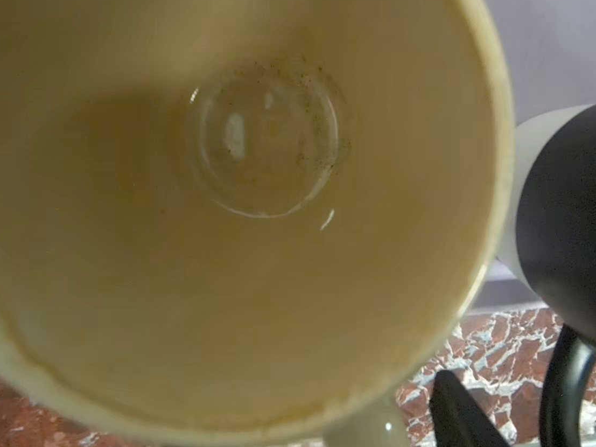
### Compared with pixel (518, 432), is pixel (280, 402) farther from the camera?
no

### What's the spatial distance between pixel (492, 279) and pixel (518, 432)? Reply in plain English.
Best guess: 83 mm.

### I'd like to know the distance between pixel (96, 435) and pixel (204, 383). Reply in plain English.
It's about 133 mm.

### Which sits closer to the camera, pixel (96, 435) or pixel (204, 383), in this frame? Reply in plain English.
Should be pixel (204, 383).

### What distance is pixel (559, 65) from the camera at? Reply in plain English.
Depth: 133 mm.

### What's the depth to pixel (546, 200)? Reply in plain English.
Pixel (546, 200) sits about 101 mm away.

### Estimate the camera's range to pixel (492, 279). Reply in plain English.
It's 155 mm away.

